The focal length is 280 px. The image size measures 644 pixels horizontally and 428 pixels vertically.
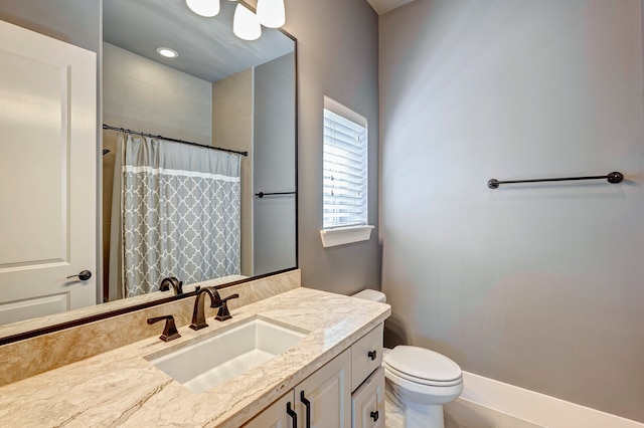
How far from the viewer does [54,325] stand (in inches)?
30.0

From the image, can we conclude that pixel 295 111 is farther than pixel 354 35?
No

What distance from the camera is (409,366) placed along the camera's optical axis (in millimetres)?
1531

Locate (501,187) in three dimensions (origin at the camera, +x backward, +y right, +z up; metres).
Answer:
(-1.85, 1.17, 0.17)

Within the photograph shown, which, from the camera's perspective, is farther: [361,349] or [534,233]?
[534,233]

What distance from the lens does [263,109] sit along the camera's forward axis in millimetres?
1429

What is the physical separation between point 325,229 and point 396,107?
120 cm

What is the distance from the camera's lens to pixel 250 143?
1.37 metres

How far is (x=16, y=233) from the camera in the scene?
719 mm

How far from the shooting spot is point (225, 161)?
1265mm

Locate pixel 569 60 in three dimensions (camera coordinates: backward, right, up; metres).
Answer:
(-1.67, 1.45, 0.90)

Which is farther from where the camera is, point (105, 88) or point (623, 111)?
point (623, 111)

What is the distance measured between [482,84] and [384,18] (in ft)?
3.27

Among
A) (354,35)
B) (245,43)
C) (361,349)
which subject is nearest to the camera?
(361,349)

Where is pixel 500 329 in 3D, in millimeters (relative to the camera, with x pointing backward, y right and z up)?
(-1855, 1166, -752)

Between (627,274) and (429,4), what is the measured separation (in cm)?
213

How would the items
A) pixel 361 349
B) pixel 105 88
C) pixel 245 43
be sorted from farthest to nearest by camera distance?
pixel 245 43
pixel 361 349
pixel 105 88

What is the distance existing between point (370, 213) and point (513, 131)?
3.52 ft

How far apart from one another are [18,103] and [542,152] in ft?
7.67

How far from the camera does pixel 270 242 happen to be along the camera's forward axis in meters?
1.46

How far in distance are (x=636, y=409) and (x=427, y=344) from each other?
108 centimetres

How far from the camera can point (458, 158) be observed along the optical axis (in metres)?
1.99

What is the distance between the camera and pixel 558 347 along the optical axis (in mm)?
1691
